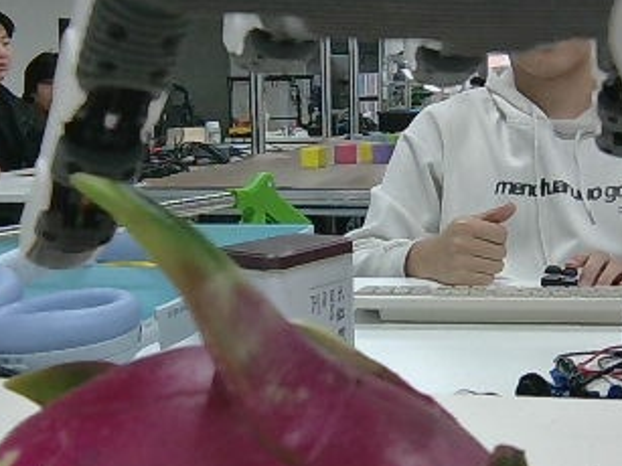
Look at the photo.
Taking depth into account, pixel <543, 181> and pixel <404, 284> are 0.3 meters apart.
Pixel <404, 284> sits 1.1 meters from the camera.
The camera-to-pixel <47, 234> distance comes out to 0.2 meters.
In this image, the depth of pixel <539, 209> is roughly 1.3 meters.
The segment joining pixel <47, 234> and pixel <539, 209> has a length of 1.2 meters.
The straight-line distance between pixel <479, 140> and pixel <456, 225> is 0.3 meters.
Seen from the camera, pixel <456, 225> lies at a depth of 1.1 meters.
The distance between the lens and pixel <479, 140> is 1.4 meters.
